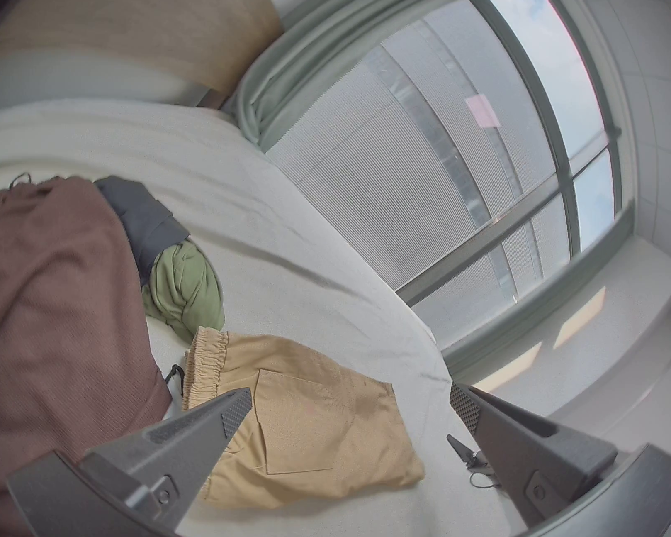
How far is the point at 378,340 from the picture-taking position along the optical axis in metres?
0.644

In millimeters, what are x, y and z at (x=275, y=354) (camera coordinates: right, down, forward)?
(-76, 106, 251)

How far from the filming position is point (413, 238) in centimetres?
136.5

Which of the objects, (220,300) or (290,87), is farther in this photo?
(290,87)

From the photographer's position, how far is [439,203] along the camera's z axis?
4.079 ft

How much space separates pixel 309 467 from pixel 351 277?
0.692 metres

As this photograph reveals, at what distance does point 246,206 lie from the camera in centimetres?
52.1

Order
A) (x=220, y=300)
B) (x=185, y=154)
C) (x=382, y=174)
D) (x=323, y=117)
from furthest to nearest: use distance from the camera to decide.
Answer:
1. (x=382, y=174)
2. (x=323, y=117)
3. (x=185, y=154)
4. (x=220, y=300)

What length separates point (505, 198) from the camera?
122.6 centimetres

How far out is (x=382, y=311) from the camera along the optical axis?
0.880m

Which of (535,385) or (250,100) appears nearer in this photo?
(250,100)

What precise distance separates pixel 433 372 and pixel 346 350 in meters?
0.724

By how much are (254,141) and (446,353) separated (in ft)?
6.674

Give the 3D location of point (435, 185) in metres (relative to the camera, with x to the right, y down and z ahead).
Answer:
(0.601, -0.510, 1.187)

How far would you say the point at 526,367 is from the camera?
4.590 feet

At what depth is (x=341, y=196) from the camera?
120.7 centimetres

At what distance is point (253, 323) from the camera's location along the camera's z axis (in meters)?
0.322

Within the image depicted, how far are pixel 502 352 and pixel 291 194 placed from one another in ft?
7.279

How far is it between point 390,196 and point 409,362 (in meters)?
0.918

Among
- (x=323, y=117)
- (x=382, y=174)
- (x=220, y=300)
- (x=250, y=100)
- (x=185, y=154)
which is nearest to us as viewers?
(x=220, y=300)

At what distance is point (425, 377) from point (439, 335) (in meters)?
1.011

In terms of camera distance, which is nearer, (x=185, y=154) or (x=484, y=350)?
(x=185, y=154)

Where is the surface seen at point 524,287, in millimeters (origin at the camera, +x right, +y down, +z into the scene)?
(1628, 140, 1452)
